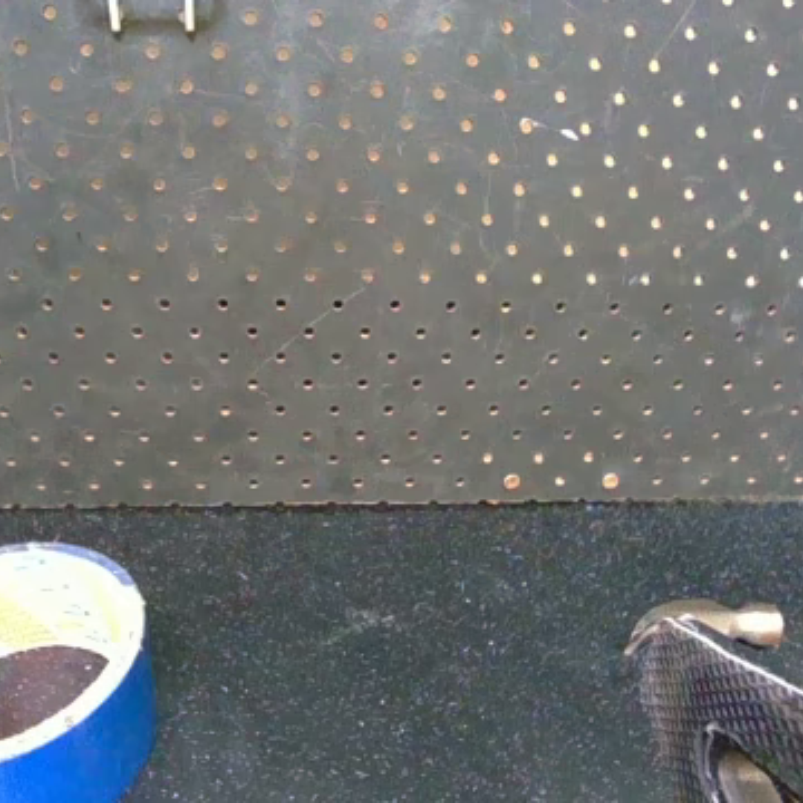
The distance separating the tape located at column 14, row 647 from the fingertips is 22.5 centimetres.
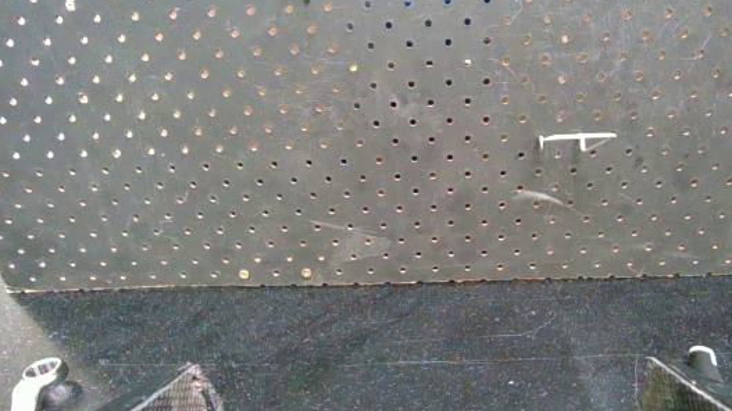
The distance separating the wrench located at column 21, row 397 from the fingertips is 32.1 centimetres.
